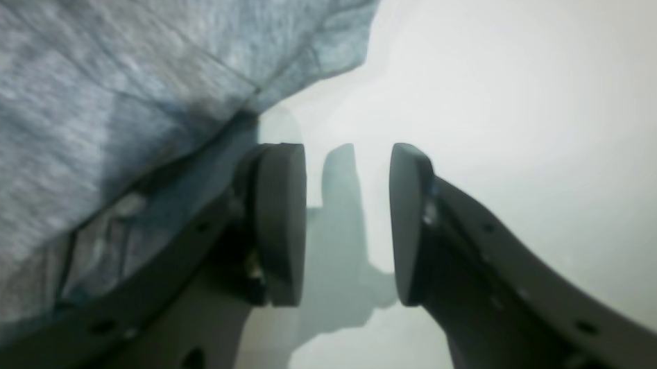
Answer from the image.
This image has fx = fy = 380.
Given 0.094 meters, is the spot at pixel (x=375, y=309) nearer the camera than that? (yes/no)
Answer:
no
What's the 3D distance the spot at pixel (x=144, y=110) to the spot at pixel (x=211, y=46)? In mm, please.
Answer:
24
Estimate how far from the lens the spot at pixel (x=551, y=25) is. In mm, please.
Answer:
147
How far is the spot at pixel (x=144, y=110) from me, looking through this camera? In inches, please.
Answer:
4.1
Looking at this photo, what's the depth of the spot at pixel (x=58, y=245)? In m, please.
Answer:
0.129
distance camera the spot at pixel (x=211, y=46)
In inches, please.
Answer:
4.2
